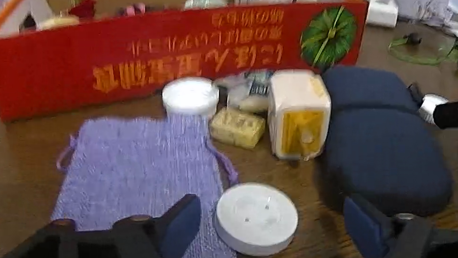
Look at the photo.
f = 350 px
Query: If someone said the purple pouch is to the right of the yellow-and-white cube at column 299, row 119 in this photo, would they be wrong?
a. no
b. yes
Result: b. yes
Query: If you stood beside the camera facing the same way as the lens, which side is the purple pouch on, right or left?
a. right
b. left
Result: b. left
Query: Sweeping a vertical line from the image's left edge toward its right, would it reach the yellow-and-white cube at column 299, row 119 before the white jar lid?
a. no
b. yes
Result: a. no
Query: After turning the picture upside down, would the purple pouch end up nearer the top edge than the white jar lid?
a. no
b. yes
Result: b. yes
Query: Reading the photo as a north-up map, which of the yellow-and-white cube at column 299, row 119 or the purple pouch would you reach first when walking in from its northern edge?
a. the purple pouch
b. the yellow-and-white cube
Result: b. the yellow-and-white cube
